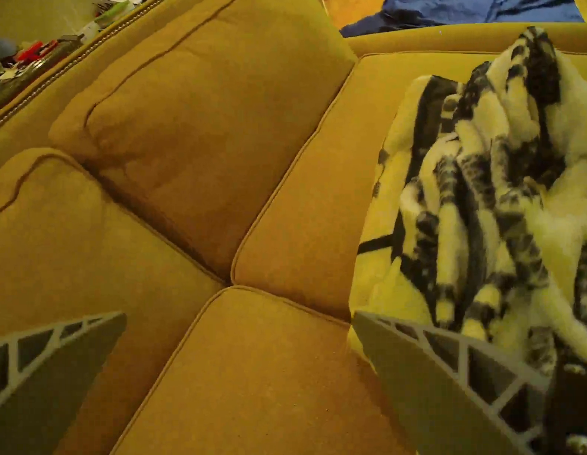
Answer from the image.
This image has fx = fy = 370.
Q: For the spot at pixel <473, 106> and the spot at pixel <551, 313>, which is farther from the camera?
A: spot at pixel <473, 106>
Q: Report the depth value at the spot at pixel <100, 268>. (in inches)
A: 16.1
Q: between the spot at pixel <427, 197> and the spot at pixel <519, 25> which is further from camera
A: spot at pixel <519, 25>
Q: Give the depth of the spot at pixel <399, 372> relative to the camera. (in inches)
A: 3.8
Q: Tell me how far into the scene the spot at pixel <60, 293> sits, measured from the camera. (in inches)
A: 14.6
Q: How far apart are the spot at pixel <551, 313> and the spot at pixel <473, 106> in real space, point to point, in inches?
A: 6.4
